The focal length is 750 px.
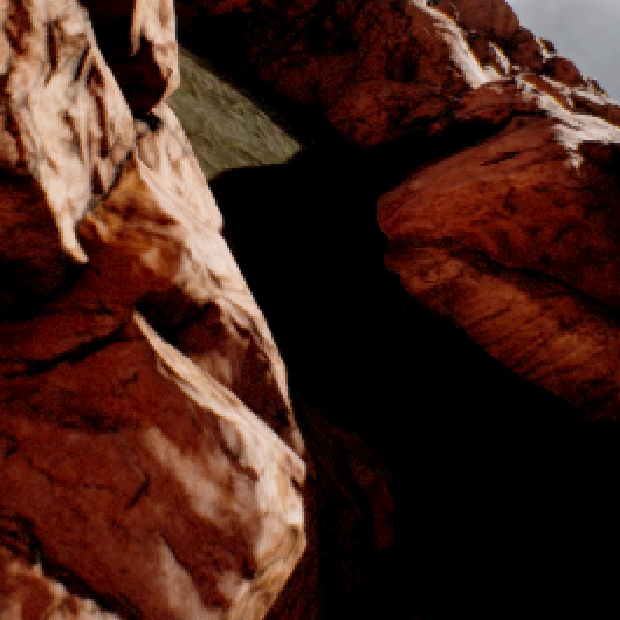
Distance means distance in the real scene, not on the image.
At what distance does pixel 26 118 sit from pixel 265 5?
24.5m

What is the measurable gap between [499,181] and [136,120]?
38.5ft

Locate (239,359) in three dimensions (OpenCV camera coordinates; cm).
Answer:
(-120, 70, 1333)

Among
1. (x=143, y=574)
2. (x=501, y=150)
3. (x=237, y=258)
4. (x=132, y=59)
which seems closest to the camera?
(x=143, y=574)

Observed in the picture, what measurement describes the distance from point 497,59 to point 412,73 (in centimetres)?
3245

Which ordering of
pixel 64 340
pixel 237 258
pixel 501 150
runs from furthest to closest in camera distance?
1. pixel 501 150
2. pixel 237 258
3. pixel 64 340

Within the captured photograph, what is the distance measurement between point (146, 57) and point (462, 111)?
1813 centimetres

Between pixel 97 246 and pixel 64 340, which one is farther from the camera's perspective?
pixel 97 246

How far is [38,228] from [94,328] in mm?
1770

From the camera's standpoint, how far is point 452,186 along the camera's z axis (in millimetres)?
23671

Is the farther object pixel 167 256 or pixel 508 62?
pixel 508 62

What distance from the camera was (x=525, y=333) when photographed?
2098cm

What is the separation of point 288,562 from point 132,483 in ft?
8.81

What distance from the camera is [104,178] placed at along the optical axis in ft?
42.0

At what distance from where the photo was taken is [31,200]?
10572mm

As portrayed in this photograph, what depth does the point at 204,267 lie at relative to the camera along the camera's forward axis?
13.6 metres

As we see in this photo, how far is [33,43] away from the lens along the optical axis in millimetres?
10293

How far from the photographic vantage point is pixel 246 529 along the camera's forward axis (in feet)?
37.0

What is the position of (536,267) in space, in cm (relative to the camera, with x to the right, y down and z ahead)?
(651, -138, 2176)

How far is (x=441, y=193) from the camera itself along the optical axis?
77.6 feet

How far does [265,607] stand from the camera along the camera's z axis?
1153 cm

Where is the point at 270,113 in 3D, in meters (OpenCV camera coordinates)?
(-1.52, -7.64, 27.84)

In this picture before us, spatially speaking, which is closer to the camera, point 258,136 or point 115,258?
point 115,258
